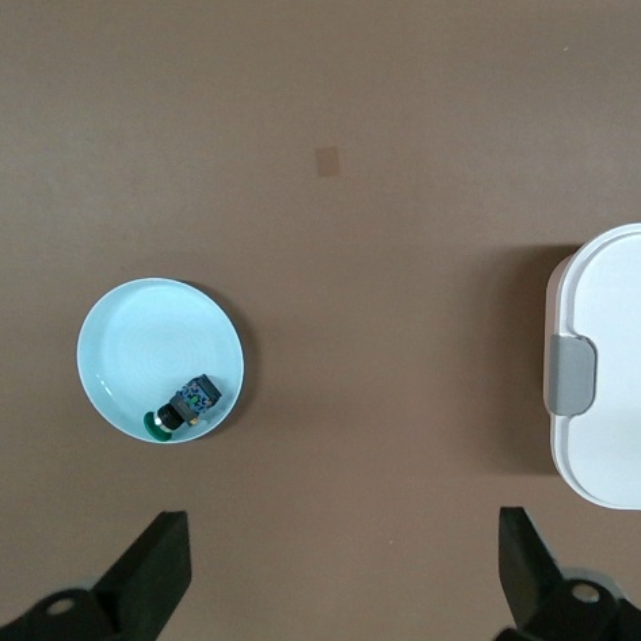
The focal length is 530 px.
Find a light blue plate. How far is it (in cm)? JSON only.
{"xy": [155, 335], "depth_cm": 58.1}
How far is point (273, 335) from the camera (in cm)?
57.8
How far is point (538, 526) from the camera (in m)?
0.600
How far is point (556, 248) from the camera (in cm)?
55.2
